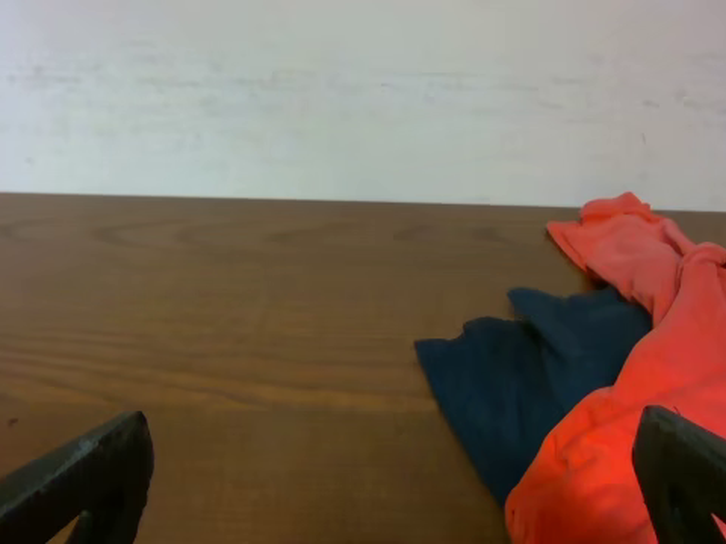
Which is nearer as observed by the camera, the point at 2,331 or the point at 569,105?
the point at 2,331

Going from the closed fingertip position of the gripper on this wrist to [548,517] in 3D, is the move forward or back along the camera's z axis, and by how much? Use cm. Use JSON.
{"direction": "forward", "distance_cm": 13.5}

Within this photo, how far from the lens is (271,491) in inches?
10.70

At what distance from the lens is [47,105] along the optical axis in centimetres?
58.9

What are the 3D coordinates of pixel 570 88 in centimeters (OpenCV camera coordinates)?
(22.7, -20.0, 51.9)

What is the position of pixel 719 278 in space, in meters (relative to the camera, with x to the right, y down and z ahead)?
(0.239, 0.005, 0.314)

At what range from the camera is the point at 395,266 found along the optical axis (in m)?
0.477

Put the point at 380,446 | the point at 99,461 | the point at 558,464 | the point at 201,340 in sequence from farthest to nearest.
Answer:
the point at 201,340
the point at 380,446
the point at 558,464
the point at 99,461

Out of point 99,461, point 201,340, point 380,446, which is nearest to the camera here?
point 99,461

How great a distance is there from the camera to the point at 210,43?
53.3cm

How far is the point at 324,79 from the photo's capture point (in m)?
0.541

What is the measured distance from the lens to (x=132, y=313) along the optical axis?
417mm

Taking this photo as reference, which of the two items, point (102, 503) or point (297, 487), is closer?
point (102, 503)

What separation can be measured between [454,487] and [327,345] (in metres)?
0.148

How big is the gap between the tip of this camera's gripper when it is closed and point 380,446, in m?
0.215

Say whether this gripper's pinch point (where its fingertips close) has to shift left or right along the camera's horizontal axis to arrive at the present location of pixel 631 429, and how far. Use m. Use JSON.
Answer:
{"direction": "right", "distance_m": 0.130}

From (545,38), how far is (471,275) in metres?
0.263

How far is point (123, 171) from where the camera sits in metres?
0.623

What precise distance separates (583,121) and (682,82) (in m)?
0.107

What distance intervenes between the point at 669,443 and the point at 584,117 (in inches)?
20.93

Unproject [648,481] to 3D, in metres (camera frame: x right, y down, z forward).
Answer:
(0.054, 0.039, 0.089)

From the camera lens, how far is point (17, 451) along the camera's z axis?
29.9 cm

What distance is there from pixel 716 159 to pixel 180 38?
616 mm

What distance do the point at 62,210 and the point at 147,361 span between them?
329 mm

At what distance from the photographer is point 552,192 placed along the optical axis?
0.581 metres

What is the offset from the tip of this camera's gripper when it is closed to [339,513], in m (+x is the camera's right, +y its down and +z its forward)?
(-0.017, 0.093, 0.165)

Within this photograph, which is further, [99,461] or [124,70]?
[124,70]
